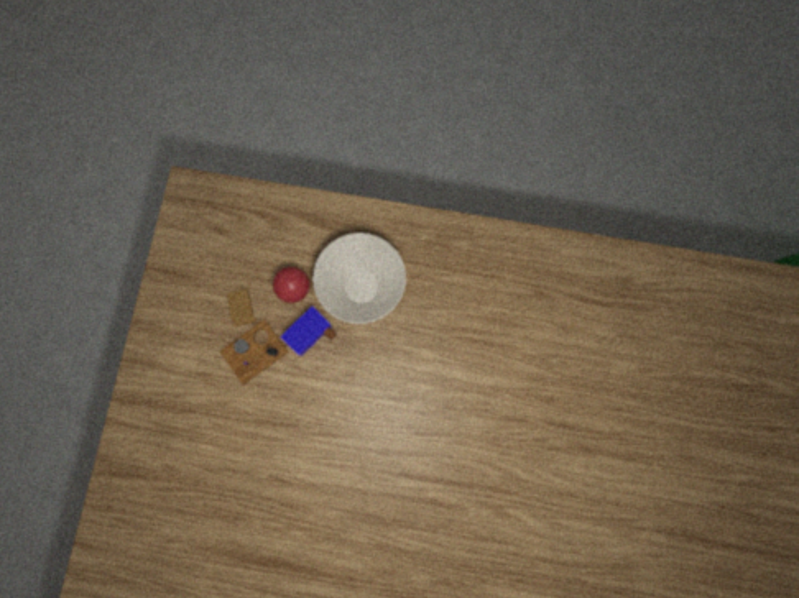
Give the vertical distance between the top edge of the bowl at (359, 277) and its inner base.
8 cm

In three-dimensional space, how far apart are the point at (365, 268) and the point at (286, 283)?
15 cm

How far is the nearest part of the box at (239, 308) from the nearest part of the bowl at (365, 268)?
15 cm

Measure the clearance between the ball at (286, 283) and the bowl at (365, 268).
3 cm

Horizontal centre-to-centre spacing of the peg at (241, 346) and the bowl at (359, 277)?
24 cm

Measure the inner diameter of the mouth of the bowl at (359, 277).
15 cm

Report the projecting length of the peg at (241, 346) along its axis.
1 cm

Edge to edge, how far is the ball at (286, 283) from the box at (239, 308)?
5 cm

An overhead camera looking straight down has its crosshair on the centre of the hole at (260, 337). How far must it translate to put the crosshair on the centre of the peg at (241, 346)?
4 cm

